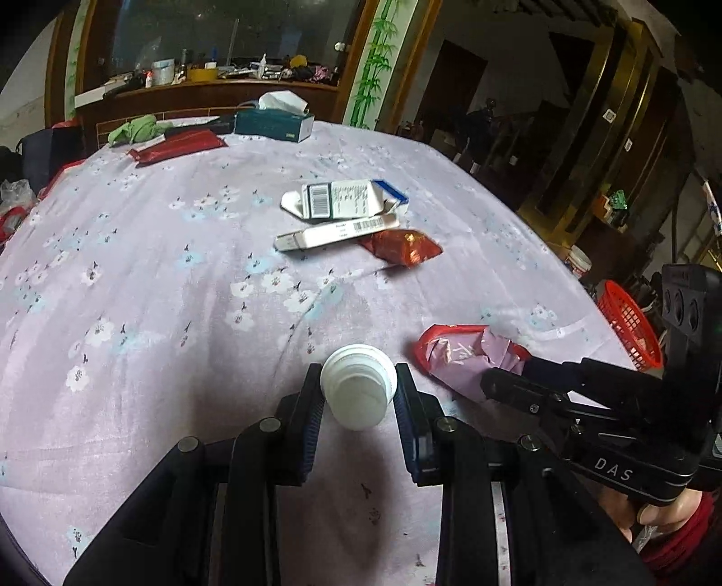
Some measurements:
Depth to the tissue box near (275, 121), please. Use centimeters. ~42.7 cm.
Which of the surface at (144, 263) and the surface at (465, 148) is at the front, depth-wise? The surface at (144, 263).
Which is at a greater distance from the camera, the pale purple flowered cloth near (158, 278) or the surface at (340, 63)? The surface at (340, 63).
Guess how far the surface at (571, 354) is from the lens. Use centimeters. ~23.6 cm.
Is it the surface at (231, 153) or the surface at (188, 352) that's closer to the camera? The surface at (188, 352).
